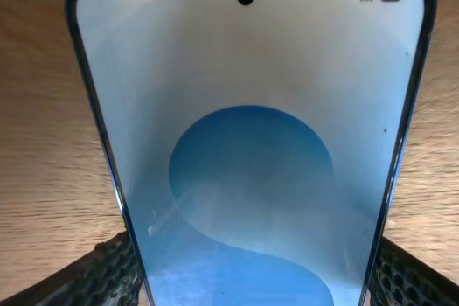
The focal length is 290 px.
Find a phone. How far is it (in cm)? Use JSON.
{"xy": [253, 84], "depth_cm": 6.5}
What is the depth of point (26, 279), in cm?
12.2
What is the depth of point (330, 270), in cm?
8.8
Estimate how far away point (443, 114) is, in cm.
8.3
